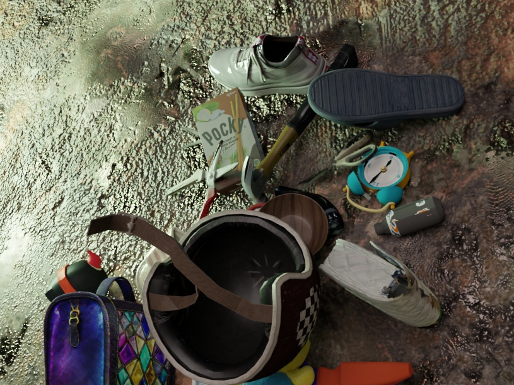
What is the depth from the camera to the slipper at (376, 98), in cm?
99.5
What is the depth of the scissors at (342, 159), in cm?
99.9
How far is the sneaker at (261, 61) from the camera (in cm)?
109.4
